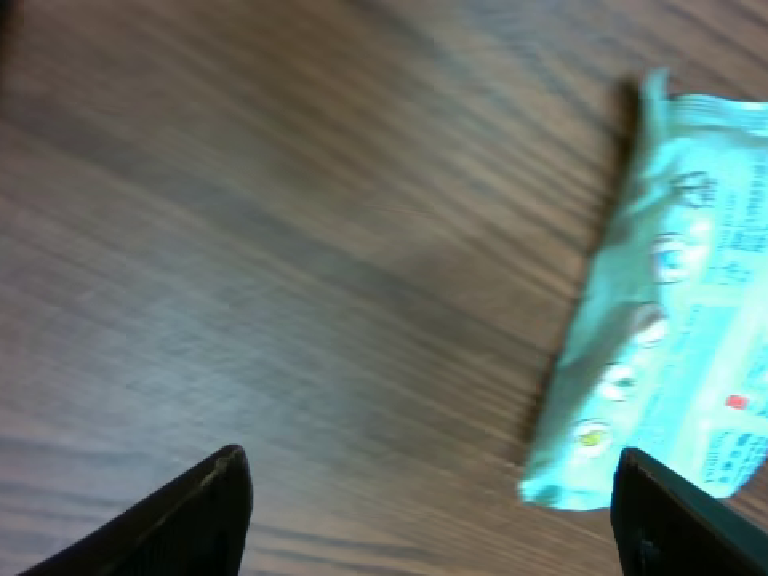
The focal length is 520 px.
What's the vertical direction in the image for the gripper to approach the teal packet? Answer: up
The teal packet must be brought in line with the gripper. Does it move left or right in the image? Answer: left
Does pushing the gripper 0.024 m ahead make its fingertips undershoot the teal packet? Answer: yes
